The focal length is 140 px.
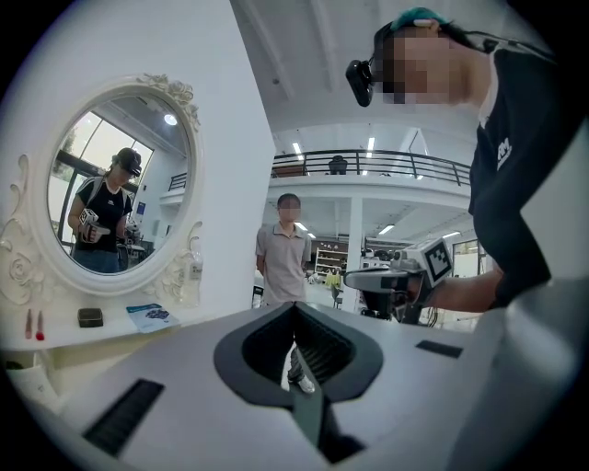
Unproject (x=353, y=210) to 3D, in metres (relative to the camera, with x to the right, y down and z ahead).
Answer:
(1.075, -0.440, 2.386)

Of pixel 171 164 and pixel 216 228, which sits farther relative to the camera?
pixel 216 228

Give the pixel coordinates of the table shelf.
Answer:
(112, 332)

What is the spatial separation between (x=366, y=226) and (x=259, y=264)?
3777 millimetres

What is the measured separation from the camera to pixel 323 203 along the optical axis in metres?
2.956

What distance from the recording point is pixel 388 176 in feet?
7.716

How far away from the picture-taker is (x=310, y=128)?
12.298 ft

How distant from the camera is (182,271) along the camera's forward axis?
41.2cm

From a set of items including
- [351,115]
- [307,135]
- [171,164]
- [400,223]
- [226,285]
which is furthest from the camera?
[307,135]

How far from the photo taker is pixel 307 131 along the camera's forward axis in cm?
385.6

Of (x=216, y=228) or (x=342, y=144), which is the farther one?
(x=342, y=144)

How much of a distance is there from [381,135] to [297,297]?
501.8cm

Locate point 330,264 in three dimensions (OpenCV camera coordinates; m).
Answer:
(1.498, 1.240, 5.554)

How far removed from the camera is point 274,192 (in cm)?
292.2

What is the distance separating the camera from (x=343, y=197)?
2.549 meters

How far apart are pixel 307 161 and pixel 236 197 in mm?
2984

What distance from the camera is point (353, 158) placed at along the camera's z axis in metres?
2.775

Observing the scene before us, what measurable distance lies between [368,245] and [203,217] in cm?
284.3
